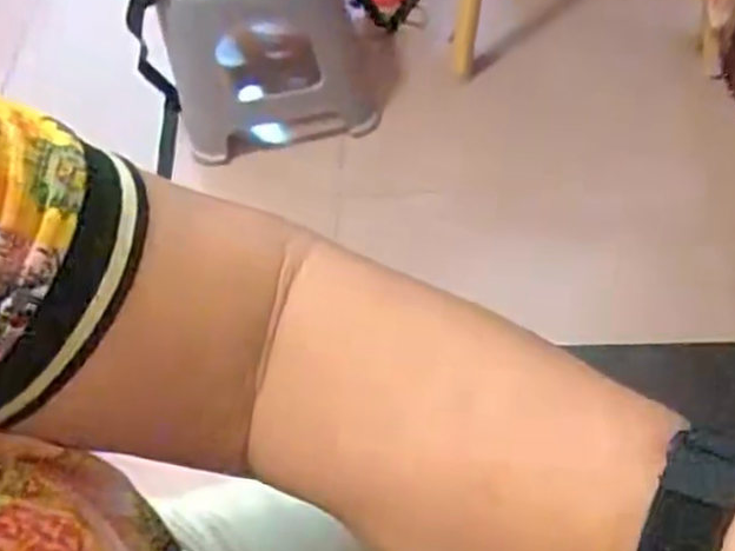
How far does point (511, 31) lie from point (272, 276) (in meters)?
1.72

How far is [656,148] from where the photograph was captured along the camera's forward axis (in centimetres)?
163.5

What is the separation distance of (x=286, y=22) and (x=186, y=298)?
119.9cm

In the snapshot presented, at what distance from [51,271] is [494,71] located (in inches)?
66.44

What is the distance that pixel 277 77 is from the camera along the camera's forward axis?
172.4cm

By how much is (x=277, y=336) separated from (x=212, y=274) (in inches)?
1.11

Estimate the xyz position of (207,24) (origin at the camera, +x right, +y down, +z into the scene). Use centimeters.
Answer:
(-24.2, -40.1, 143.4)

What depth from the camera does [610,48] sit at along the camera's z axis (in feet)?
5.15

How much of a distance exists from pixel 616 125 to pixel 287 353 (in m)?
1.53

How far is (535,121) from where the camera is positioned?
178.5cm

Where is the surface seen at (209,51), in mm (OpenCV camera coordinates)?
(-247, -367, 1467)

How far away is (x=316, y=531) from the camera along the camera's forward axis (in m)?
0.49

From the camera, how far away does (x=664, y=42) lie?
1490 millimetres

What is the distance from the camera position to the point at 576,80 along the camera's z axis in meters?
1.68

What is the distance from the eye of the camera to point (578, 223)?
5.971ft

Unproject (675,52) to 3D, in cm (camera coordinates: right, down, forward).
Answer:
(56.5, -40.7, 147.7)

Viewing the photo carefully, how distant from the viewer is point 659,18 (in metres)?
1.48
